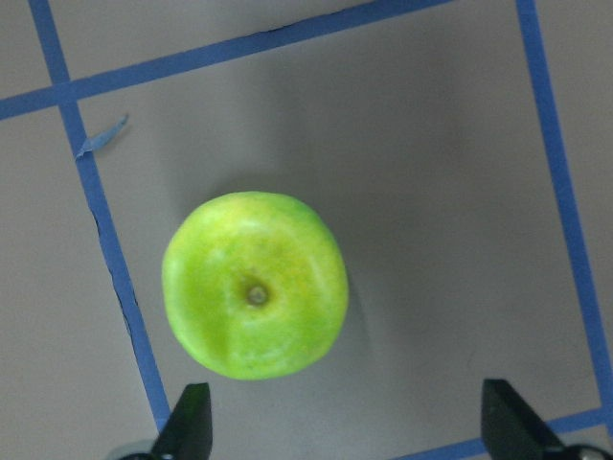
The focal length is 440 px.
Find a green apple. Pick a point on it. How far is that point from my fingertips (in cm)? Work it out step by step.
Where the fingertips would meet: pixel (343, 391), depth ≈ 16.0 cm
Green apple: pixel (254, 275), depth ≈ 17.9 cm
Ahead = object depth - fingertip depth = 17.9 - 16.0 = 1.9 cm
Right of the fingertips ≈ -3.5 cm
Down from the fingertips ≈ -4.0 cm
Total distance = √(ahead² + right² + down²) = √(1.9² + (-3.5)² + (-4.0)²) = 5.6 cm
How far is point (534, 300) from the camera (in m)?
0.236
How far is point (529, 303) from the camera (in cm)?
23.6
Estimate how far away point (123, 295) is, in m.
0.233
